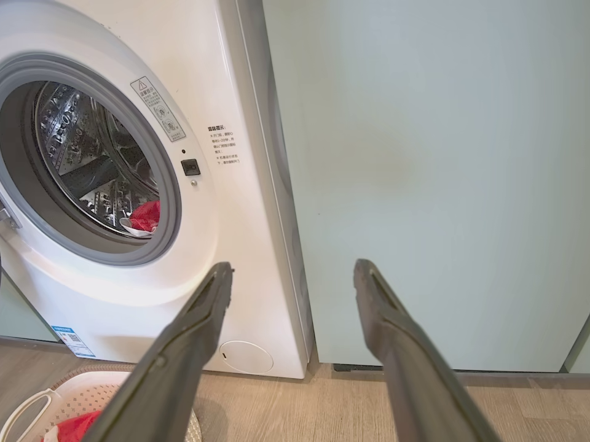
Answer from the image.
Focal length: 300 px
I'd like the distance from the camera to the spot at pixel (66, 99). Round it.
Approx. 26 inches.
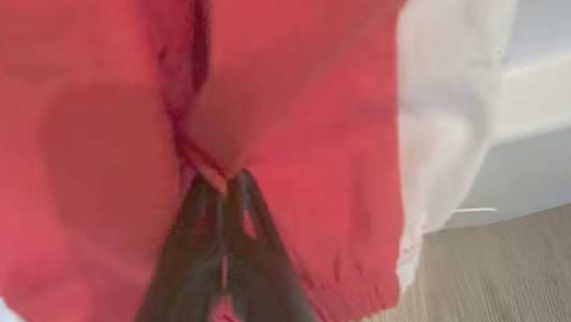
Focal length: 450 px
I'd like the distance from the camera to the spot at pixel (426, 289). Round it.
Approx. 16 inches.
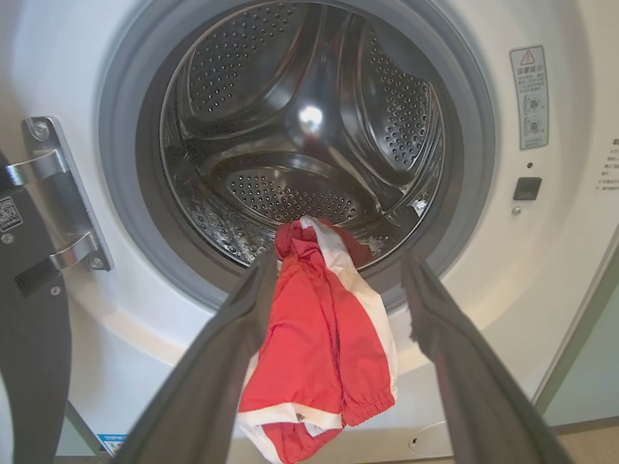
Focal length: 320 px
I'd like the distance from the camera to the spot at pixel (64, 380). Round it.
Approx. 12 inches.
